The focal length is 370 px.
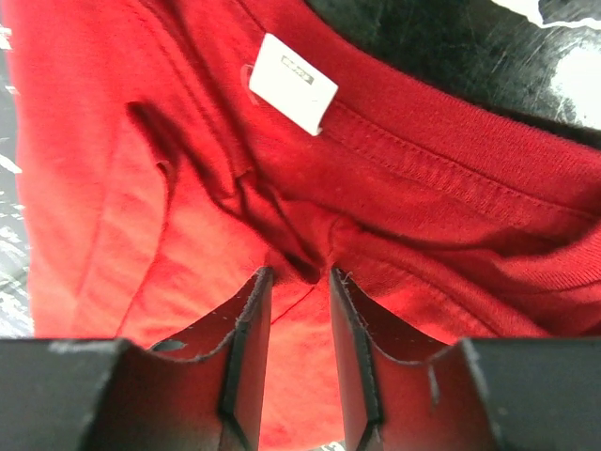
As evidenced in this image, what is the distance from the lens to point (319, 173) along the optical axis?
4.91 inches

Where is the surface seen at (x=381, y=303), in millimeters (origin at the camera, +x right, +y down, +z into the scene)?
(30, 29, 141)

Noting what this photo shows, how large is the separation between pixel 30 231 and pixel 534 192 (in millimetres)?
248

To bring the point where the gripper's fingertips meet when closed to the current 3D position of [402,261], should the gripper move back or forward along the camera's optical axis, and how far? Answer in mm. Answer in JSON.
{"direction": "back", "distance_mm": 23}

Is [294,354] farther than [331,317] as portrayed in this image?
Yes

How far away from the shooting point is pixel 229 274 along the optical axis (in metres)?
0.167

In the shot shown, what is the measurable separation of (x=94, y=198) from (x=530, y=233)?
0.177m

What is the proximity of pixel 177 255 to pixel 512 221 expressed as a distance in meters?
0.139

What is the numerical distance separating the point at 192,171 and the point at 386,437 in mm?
108

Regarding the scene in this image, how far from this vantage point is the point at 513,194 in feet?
0.327

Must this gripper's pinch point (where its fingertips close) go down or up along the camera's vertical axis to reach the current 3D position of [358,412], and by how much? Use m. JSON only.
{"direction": "down", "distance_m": 0.018}

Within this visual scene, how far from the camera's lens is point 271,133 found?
12.4 cm

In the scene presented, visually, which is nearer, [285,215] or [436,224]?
[436,224]

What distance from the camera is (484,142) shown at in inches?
3.90

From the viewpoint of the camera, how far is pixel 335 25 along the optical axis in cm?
10.3

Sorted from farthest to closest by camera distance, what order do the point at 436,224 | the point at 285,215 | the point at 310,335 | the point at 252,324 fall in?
the point at 310,335, the point at 285,215, the point at 436,224, the point at 252,324

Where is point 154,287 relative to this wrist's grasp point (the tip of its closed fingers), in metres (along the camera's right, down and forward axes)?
(-0.077, 0.011, 0.043)

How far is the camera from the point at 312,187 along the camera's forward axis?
13.0 centimetres

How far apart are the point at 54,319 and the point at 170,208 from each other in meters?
0.244

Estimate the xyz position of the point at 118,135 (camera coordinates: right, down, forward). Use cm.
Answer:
(-7.3, -3.7, 14.4)

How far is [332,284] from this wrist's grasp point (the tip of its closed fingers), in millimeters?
20

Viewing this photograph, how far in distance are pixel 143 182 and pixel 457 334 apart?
0.132 m

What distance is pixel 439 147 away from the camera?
0.106 meters

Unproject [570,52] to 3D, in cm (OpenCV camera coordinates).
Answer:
(6.3, -4.2, 8.5)

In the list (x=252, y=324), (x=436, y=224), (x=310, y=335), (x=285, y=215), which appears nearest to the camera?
(x=252, y=324)

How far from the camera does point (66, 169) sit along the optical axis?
162mm

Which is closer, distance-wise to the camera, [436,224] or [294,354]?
[436,224]
